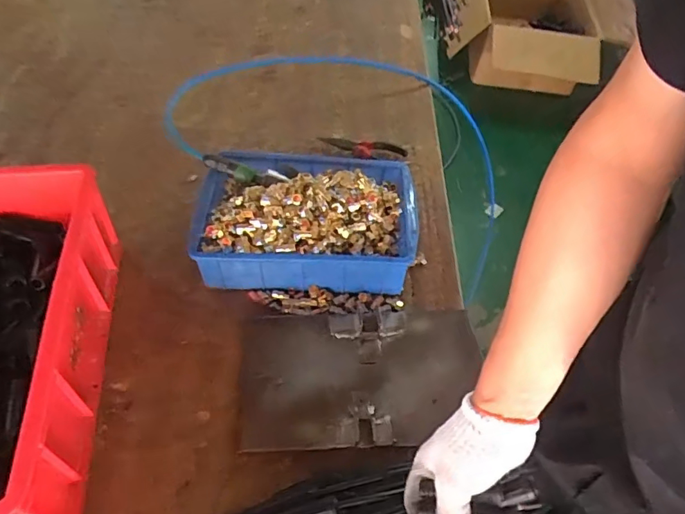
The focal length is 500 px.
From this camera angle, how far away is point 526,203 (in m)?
2.15

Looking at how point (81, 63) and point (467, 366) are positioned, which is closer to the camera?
point (467, 366)

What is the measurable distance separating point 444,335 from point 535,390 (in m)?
0.23

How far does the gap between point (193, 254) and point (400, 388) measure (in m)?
0.31

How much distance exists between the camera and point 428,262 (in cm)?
75.1

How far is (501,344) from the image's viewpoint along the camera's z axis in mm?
433

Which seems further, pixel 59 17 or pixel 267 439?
pixel 59 17

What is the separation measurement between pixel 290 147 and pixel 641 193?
0.64 m

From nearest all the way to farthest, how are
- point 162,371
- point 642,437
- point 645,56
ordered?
point 645,56 < point 642,437 < point 162,371

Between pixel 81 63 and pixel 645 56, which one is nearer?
pixel 645 56

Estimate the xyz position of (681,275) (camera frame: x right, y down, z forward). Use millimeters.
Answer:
(194, 11, 286)

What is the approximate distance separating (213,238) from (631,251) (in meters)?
0.47

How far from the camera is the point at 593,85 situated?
2.27 metres

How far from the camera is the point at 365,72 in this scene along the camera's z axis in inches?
40.76

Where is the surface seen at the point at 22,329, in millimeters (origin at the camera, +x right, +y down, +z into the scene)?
(-349, 80, 540)

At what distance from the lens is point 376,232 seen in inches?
27.02

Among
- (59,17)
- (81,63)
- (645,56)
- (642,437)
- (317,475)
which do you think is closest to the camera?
(645,56)

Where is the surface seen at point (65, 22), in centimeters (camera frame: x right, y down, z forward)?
(-63.6, -54.0, 114.3)

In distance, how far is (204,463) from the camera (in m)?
0.55

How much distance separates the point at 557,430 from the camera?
1.805ft

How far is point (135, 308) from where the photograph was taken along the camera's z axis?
2.154 ft

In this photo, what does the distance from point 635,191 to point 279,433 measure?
1.384 feet

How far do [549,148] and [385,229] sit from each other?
1.68 m
